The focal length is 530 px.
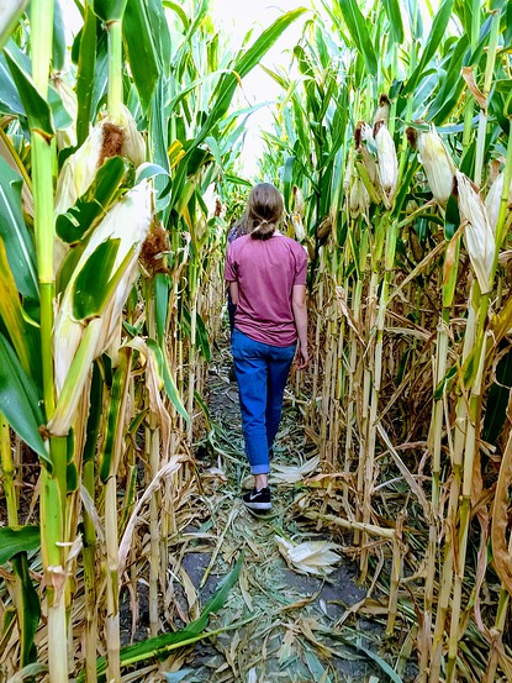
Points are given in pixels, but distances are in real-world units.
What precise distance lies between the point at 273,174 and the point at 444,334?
371 cm

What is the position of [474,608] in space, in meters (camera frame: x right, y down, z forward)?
(0.33, 0.40, 0.79)

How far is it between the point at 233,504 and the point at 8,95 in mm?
1570

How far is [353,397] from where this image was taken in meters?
1.59

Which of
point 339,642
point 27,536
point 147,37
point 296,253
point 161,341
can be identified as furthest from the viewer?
point 296,253

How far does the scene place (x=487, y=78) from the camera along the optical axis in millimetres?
792

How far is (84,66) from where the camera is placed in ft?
2.01

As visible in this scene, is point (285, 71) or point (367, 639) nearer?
point (367, 639)

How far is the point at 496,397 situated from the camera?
103 centimetres

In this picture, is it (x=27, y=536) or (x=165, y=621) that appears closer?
(x=27, y=536)

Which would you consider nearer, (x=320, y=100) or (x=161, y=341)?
(x=161, y=341)

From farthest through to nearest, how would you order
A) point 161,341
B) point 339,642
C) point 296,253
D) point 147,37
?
point 296,253, point 339,642, point 161,341, point 147,37

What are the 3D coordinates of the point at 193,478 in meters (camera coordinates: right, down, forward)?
(-0.23, 0.49, 1.90)

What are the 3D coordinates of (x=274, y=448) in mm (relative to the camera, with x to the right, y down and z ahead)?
(86, 496, 2440)

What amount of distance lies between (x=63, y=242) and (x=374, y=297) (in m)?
0.93

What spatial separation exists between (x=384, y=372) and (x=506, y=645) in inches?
46.8

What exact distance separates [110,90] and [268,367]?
1456mm

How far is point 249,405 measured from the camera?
1.96m

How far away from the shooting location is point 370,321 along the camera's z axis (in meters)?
1.37

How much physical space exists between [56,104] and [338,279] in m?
1.38

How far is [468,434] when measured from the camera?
791 mm

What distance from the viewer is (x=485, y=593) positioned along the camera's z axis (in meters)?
1.29

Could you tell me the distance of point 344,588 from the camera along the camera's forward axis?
4.78 feet
